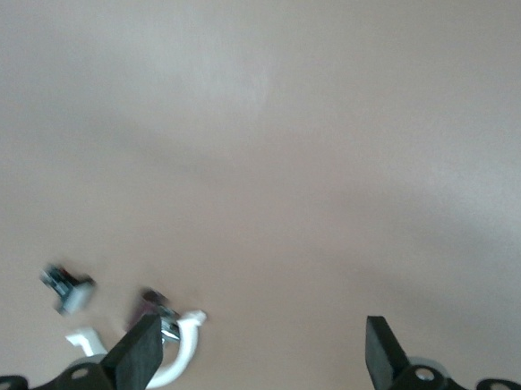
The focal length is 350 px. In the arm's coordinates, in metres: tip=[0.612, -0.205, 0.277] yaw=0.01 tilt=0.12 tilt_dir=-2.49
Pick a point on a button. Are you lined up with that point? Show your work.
Button: at (69, 287)
Where the gripper would land: (298, 218)
Gap right in the picture ~ -0.312 m
Gap up in the picture ~ -0.093 m
Picture right, in the arm's axes = (cos(yaw), sin(yaw)) = (cos(0.01), sin(0.01)) = (1.000, 0.010)
Picture up, in the arm's axes = (-sin(yaw), cos(yaw)) = (-0.010, 1.000)
Move = gap right * picture right + gap up * picture up = -0.312 * (1.000, 0.010) + (-0.093) * (-0.010, 1.000) = (-0.311, -0.096) m
Target = tip + move = (0.612, -0.205) + (-0.311, -0.096) = (0.301, -0.301) m
Distance to move = sqrt((-0.311)**2 + (-0.096)**2) = 0.325 m
Lined up (within 0.02 m)? 0.325 >= 0.02, so no
